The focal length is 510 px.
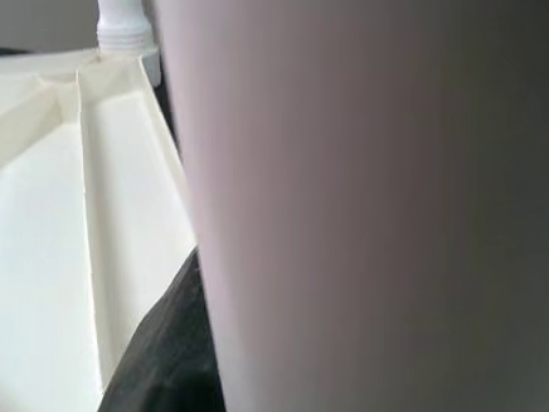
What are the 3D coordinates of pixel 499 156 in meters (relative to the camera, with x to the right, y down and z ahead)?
(0.020, -0.004, 0.043)

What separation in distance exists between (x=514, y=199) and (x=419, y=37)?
17mm

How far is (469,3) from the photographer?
38mm

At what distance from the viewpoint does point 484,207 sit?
0.04 metres

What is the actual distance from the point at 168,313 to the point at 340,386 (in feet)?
0.08

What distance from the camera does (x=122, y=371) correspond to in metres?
0.07

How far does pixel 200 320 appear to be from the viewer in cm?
6.7

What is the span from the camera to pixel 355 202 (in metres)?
0.05

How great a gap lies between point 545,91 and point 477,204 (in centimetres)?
1.2

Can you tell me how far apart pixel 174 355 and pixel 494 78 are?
48 millimetres

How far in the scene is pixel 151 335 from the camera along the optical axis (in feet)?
0.22

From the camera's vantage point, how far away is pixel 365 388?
2.30 inches

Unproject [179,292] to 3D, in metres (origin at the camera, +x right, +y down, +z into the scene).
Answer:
(-0.013, 0.012, 0.072)

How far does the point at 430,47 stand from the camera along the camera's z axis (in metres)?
0.04

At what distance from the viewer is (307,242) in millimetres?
52

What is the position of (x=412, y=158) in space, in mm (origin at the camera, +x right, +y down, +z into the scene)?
(12, -4, 45)

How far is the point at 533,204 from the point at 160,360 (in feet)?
0.15

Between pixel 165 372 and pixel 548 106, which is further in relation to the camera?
pixel 165 372

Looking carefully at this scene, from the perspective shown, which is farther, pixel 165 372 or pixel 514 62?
pixel 165 372
